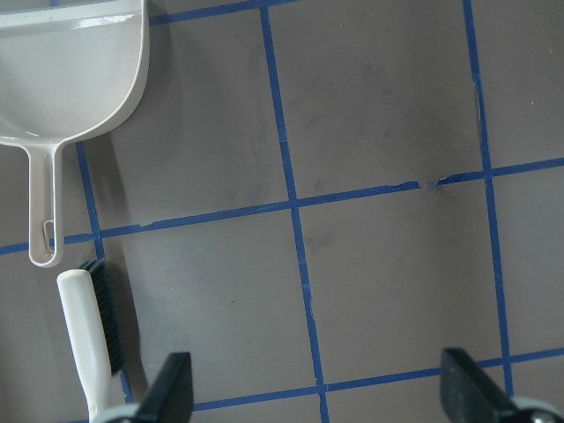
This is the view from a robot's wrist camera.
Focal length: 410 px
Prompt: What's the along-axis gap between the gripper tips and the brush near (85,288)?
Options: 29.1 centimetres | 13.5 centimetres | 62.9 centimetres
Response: 29.1 centimetres

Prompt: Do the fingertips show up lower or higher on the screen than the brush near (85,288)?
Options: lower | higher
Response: lower

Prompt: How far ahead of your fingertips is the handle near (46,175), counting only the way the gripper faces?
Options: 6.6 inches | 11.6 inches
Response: 11.6 inches

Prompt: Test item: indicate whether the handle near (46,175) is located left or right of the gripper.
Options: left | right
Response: left

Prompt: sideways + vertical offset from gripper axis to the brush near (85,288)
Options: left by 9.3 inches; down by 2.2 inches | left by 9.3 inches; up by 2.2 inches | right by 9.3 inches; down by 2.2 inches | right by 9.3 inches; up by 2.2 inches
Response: left by 9.3 inches; down by 2.2 inches

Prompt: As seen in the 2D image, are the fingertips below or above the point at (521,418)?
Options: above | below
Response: above

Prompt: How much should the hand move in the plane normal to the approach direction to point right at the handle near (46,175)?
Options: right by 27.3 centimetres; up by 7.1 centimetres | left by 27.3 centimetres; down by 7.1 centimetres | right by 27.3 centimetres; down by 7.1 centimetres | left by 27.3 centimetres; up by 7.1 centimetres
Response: left by 27.3 centimetres; up by 7.1 centimetres

